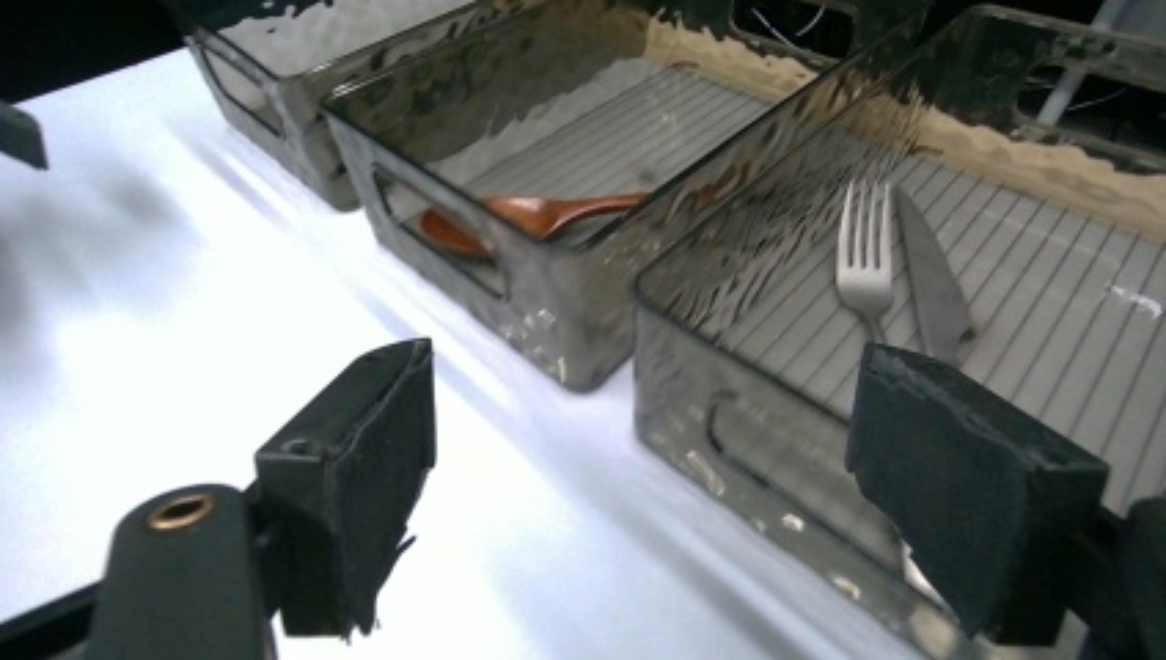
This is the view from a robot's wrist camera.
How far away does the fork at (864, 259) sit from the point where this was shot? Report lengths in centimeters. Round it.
The fork at (864, 259) sits about 27 cm away.
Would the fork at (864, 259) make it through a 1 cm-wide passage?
No.
